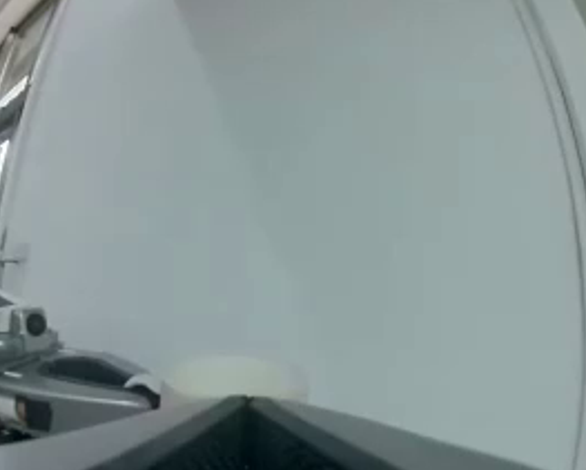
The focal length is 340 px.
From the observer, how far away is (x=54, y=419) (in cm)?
14.8

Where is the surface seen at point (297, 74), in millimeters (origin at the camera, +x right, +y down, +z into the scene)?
(18, -417, 831)

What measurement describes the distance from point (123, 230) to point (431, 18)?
3.430 feet

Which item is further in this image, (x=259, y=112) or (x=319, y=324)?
(x=259, y=112)

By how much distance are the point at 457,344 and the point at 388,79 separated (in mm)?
583

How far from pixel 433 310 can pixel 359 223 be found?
0.22m

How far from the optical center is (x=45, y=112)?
4.651ft

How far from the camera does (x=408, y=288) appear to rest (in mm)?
638

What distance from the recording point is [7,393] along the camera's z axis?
0.473 ft

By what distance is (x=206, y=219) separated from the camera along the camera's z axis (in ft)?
2.79

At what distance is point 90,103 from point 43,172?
1.325ft

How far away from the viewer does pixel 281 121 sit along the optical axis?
820 mm

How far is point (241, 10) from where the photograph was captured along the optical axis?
0.97 meters

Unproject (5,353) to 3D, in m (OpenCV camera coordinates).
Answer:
(-0.185, 0.079, 0.166)

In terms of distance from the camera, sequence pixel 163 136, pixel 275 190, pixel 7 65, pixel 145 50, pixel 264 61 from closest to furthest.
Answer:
1. pixel 275 190
2. pixel 264 61
3. pixel 163 136
4. pixel 145 50
5. pixel 7 65

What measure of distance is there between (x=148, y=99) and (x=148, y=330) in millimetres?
781

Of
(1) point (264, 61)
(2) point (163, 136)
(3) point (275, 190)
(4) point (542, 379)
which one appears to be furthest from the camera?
(2) point (163, 136)

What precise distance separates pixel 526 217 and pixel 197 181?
2.543 ft

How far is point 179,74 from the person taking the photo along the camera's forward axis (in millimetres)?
1015

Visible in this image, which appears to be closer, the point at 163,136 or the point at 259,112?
the point at 259,112

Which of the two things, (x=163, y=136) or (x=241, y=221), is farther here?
(x=163, y=136)

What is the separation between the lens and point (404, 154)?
27.22 inches

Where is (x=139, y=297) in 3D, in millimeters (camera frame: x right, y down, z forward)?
(-439, 182, 895)
